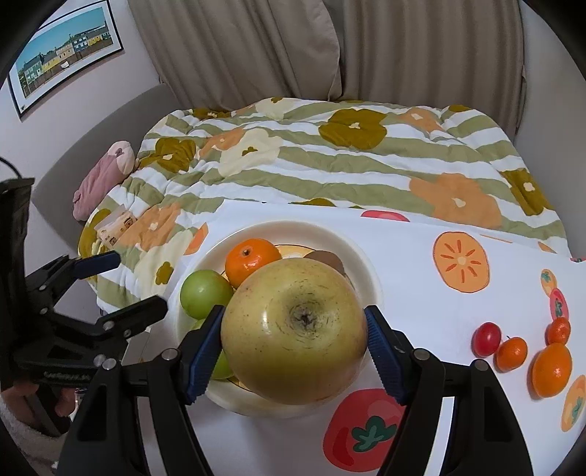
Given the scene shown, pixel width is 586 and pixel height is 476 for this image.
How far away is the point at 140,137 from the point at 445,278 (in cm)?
135.6

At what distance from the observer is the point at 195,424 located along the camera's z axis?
0.158m

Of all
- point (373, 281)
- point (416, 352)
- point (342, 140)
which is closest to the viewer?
point (416, 352)

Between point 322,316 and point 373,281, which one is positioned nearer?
point 322,316

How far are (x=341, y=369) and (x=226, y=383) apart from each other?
0.143 metres

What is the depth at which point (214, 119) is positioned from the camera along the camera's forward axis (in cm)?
102.9

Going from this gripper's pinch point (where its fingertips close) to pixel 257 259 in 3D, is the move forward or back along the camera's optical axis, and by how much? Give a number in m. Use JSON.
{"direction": "forward", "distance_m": 0.073}

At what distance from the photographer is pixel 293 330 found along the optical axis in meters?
0.076

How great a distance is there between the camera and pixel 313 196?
60.1 cm

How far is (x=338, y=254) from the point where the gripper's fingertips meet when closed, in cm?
10.5

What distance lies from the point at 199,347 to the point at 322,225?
179mm

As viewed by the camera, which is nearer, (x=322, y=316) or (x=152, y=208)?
(x=322, y=316)

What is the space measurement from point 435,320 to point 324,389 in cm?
16.3

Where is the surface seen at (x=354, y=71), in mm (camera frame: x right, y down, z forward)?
(289, -847, 781)

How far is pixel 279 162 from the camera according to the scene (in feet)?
2.213

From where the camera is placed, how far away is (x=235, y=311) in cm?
8.5

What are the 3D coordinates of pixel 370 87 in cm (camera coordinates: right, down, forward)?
(39.3, -82.3, 86.6)

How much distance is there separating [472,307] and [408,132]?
2.092 feet

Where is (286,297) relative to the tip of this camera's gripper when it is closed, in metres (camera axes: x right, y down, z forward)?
(-0.004, -0.019, -0.047)

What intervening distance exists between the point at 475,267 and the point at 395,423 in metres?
0.190

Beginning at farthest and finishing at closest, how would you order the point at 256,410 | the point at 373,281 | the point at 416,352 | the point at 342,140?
1. the point at 342,140
2. the point at 373,281
3. the point at 256,410
4. the point at 416,352

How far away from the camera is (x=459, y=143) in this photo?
535mm

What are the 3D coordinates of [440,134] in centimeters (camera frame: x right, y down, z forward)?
(58.0, -45.9, 65.7)

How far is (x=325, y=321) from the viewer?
8.0cm

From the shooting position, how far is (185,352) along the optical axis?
0.235 feet

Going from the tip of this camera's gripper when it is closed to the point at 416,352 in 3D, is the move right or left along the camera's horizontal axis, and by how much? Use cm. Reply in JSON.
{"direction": "right", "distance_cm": 4.5}
